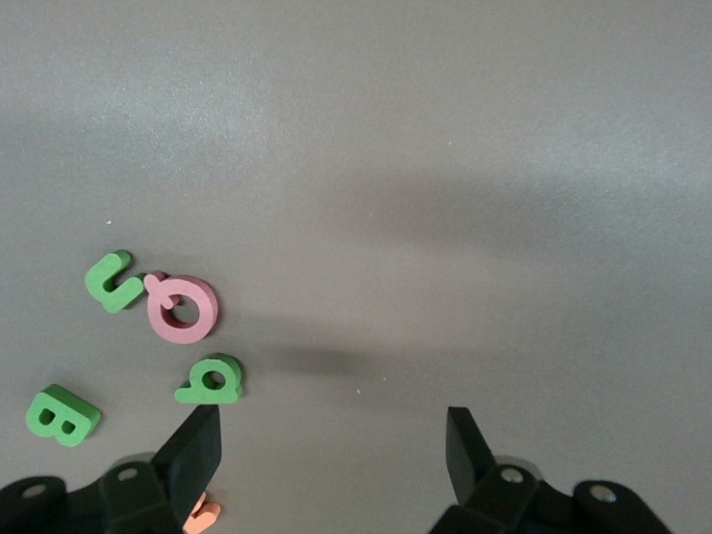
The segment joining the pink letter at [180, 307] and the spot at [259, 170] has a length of 78 millimetres.
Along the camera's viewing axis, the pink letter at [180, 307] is 212 millimetres out.
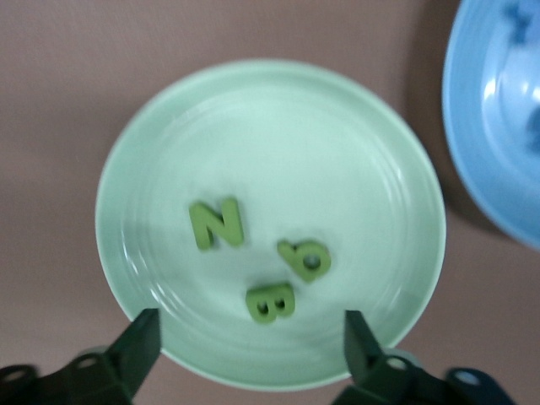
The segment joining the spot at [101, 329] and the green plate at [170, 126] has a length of 165 millimetres.
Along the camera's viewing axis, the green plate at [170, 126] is 184 millimetres out.
